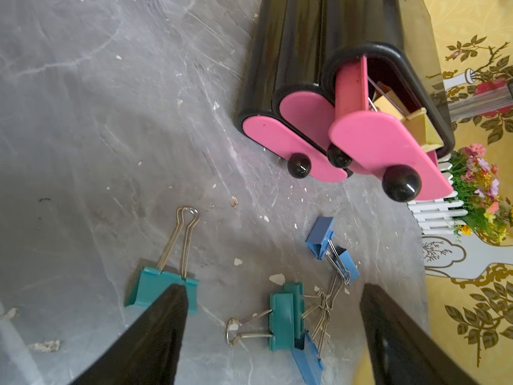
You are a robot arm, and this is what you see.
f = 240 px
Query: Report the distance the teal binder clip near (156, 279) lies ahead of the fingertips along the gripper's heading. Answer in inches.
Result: 2.7
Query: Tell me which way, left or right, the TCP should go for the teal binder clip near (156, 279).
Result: left
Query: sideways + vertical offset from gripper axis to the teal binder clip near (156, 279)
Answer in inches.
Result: left 3.5 / down 3.0
